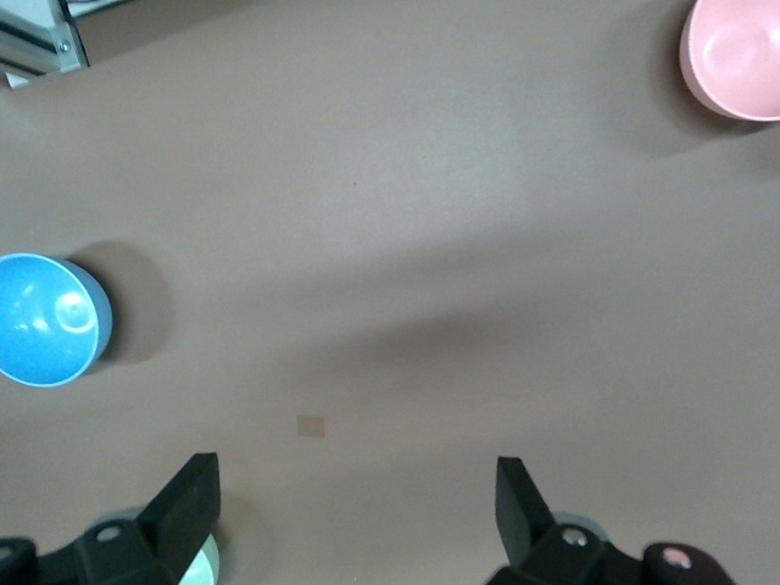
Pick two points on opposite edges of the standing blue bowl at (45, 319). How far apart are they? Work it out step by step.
Physical span ≈ 12.9 cm
Edges: (56, 260), (56, 385)
Span in the image = 385 - 260 = 125 px
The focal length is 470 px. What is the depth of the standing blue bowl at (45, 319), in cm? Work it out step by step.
Distance = focal length × physical span / span in the image = 470 × 12.9 / 125 = 48.5 cm
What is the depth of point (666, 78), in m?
0.428
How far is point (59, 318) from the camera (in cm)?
51.2
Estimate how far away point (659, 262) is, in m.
0.456
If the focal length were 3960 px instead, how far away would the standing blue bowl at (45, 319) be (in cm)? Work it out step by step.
Distance = focal length × physical span / span in the image = 3960 × 12.9 / 125 = 408.7 cm
